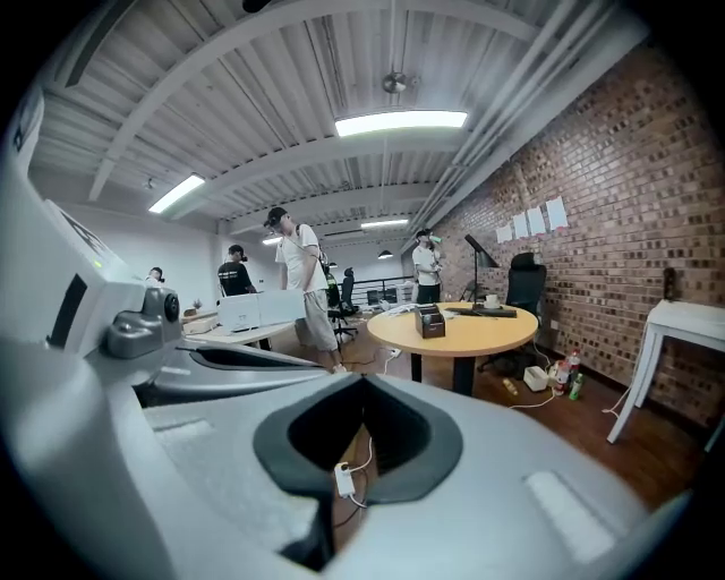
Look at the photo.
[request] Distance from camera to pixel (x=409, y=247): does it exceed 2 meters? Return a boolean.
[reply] True
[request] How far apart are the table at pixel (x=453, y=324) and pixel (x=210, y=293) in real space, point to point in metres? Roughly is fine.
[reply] 4.9 meters
